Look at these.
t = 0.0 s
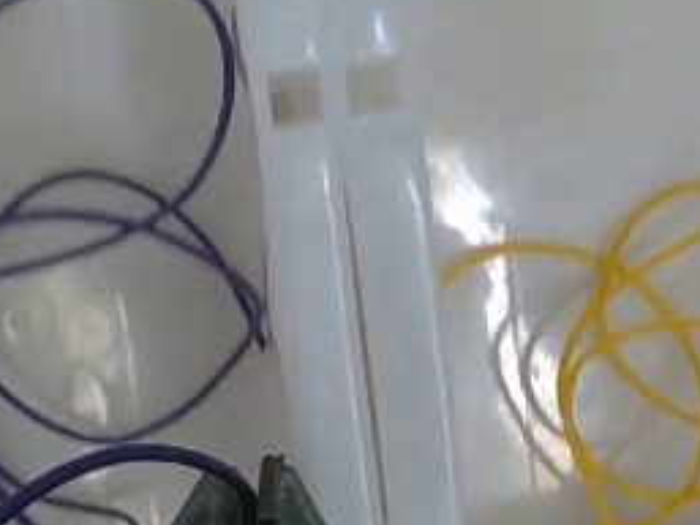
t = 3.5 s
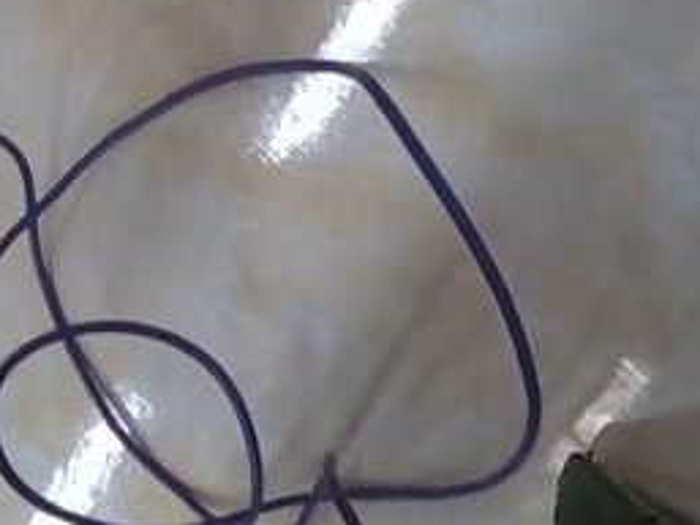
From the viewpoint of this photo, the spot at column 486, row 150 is sixteen centimetres away.
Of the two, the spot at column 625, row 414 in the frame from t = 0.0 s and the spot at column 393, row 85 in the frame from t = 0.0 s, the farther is the spot at column 625, row 414 in the frame from t = 0.0 s.
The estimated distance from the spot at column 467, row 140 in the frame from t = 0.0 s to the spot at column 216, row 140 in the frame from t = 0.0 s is five centimetres.
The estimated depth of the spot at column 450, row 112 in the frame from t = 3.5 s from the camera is sixteen centimetres.
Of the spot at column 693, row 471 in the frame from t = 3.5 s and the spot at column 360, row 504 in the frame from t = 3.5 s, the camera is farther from the spot at column 360, row 504 in the frame from t = 3.5 s.
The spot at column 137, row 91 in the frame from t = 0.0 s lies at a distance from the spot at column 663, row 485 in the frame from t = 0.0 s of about fourteen centimetres.
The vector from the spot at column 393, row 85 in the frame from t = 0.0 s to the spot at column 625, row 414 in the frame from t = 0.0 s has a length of twelve centimetres.
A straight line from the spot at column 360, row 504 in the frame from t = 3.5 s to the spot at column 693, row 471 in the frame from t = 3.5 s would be five centimetres long.
